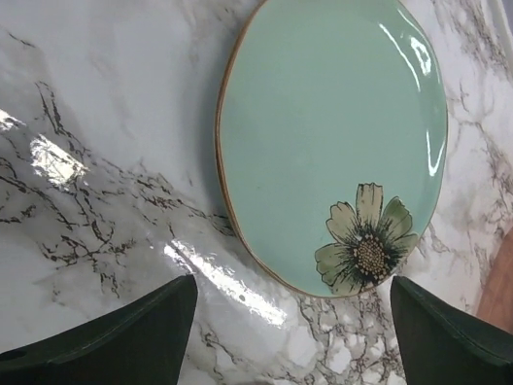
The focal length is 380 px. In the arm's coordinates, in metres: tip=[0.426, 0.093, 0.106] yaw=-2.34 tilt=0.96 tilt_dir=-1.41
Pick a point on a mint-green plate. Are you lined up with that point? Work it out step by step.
Mint-green plate: pixel (330, 123)
Where the gripper would land if it went straight down: (201, 255)
Error right in the picture ≈ 0.085 m
Error up in the picture ≈ 0.076 m
Picture right, in the arm's axes = (cos(yaw), sin(yaw)) = (cos(-2.34), sin(-2.34)) = (-0.696, -0.718)
Picture up, in the arm's axes = (-sin(yaw), cos(yaw)) = (0.718, -0.696)
Move = error right * picture right + error up * picture up = 0.085 * (-0.696, -0.718) + 0.076 * (0.718, -0.696) = (-0.005, -0.114) m
Goal = tip + move = (0.426, 0.093) + (-0.005, -0.114) = (0.421, -0.021) m
Distance to move = sqrt((-0.005)^2 + (-0.114)^2) = 0.114 m
Lined up (within 0.02 m)? 0.114 >= 0.02, so no
